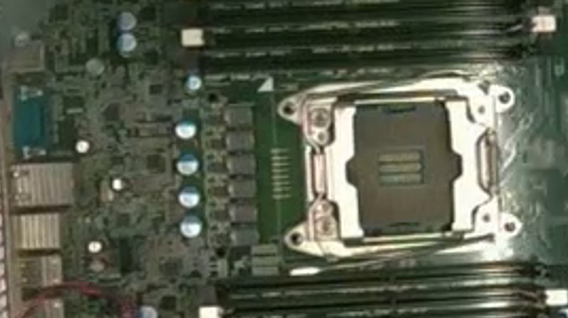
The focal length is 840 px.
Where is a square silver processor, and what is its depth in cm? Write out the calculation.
Location: (401, 155)
Opposite edges: (307, 171), (497, 162)
Apparent span = sqrt((497 - 307)^2 + (171 - 162)^2) = 190 px
Actual span: about 8.3 cm
Depth = focal length * actual span / apparent span = 840 * 8.3 / 190 = 36.7 cm
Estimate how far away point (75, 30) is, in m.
0.357
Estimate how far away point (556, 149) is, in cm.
36.4
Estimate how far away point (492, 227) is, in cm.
36.2
